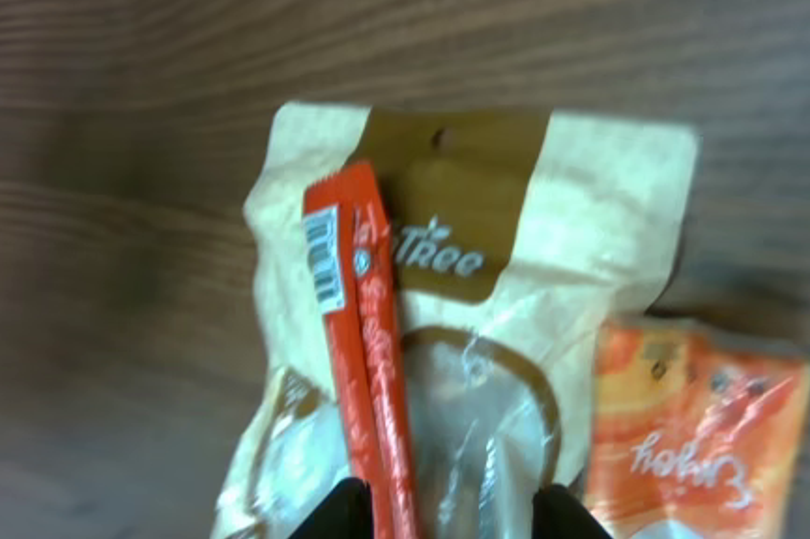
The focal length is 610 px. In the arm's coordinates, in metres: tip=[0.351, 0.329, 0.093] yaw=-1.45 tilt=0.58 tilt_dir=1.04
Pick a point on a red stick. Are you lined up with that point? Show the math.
Red stick: at (356, 367)
Going straight down, the gripper lands at: (586, 402)
Error right in the picture ~ -0.067 m
Error up in the picture ~ 0.004 m
Picture right, in the arm's axes = (cos(yaw), sin(yaw)) = (cos(-1.45), sin(-1.45)) = (0.121, -0.993)
Picture up, in the arm's axes = (-sin(yaw), cos(yaw)) = (0.993, 0.121)
Move = error right * picture right + error up * picture up = -0.067 * (0.121, -0.993) + 0.004 * (0.993, 0.121) = (-0.004, 0.067) m
Goal = tip + move = (0.351, 0.329) + (-0.004, 0.067) = (0.347, 0.396) m
Distance to move = sqrt((-0.004)**2 + 0.067**2) = 0.067 m
Lined up (within 0.02 m)? 0.067 >= 0.02, so no
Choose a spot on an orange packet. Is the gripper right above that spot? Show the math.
Orange packet: at (700, 461)
Going straight down, the gripper lands at: (586, 402)
Error right in the picture ~ 0.028 m
Error up in the picture ~ -0.010 m
Picture right, in the arm's axes = (cos(yaw), sin(yaw)) = (cos(-1.45), sin(-1.45)) = (0.121, -0.993)
Picture up, in the arm's axes = (-sin(yaw), cos(yaw)) = (0.993, 0.121)
Move = error right * picture right + error up * picture up = 0.028 * (0.121, -0.993) + (-0.010) * (0.993, 0.121) = (-0.007, -0.029) m
Goal = tip + move = (0.351, 0.329) + (-0.007, -0.029) = (0.344, 0.300) m
Distance to move = sqrt((-0.007)**2 + (-0.029)**2) = 0.030 m
Lined up (within 0.02 m)? 0.030 >= 0.02, so no
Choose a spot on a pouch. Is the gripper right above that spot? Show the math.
Pouch: at (483, 199)
Going straight down, the gripper lands at: (586, 402)
Error right in the picture ~ -0.038 m
Error up in the picture ~ 0.054 m
Picture right, in the arm's axes = (cos(yaw), sin(yaw)) = (cos(-1.45), sin(-1.45)) = (0.121, -0.993)
Picture up, in the arm's axes = (-sin(yaw), cos(yaw)) = (0.993, 0.121)
Move = error right * picture right + error up * picture up = -0.038 * (0.121, -0.993) + 0.054 * (0.993, 0.121) = (0.049, 0.044) m
Goal = tip + move = (0.351, 0.329) + (0.049, 0.044) = (0.400, 0.373) m
Distance to move = sqrt(0.049**2 + 0.044**2) = 0.066 m
Lined up (within 0.02 m)? 0.066 >= 0.02, so no
